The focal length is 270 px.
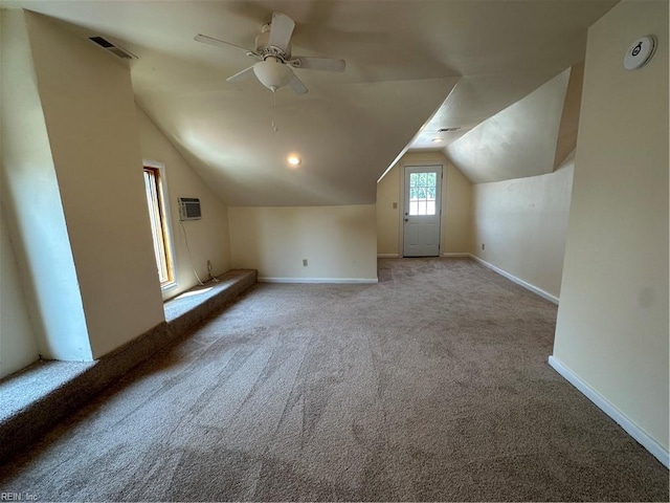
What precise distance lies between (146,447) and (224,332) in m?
1.33

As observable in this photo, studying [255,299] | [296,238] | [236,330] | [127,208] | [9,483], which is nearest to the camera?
[9,483]

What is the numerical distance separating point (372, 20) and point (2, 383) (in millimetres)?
3092

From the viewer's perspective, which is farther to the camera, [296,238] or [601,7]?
[296,238]

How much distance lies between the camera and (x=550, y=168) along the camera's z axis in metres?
3.35

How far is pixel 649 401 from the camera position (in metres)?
1.37

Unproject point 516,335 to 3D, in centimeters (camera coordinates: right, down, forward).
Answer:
(168, 78, 254)

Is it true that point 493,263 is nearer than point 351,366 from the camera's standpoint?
No

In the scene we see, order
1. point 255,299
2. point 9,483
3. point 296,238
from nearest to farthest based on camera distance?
point 9,483 < point 255,299 < point 296,238

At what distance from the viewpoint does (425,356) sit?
223 centimetres

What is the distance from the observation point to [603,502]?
1.13m

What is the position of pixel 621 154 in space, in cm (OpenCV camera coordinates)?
(155, -52, 148)

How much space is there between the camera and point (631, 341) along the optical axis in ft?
4.75

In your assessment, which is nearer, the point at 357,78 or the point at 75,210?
the point at 75,210

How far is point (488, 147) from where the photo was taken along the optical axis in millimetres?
4098

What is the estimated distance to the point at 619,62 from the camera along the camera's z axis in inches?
58.7

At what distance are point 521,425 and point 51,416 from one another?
2658 millimetres

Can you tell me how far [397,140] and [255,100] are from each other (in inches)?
60.5

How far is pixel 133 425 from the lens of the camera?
1585 millimetres

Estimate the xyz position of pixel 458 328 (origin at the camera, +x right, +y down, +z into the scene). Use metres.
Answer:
(1.22, 0.76, 2.71)

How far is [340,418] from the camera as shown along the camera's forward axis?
5.27 feet

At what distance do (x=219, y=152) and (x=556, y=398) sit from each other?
3844mm

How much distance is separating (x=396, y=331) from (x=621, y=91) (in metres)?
2.25
